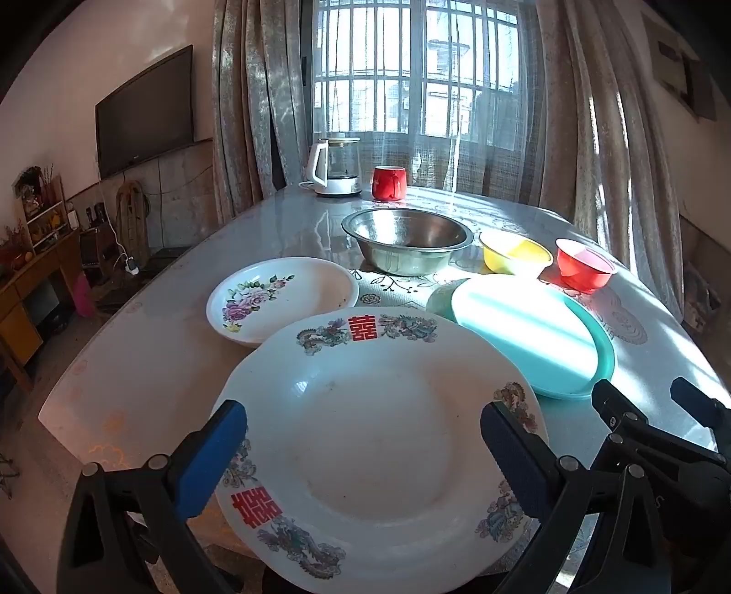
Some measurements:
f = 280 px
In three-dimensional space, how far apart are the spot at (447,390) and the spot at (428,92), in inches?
~50.8 in

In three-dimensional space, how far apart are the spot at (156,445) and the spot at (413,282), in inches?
~12.6 in

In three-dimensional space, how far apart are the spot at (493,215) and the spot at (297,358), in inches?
~26.3 in

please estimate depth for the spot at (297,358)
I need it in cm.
~19.4 cm

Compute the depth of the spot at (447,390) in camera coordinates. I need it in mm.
~191 mm

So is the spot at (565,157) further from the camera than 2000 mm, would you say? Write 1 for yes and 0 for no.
0

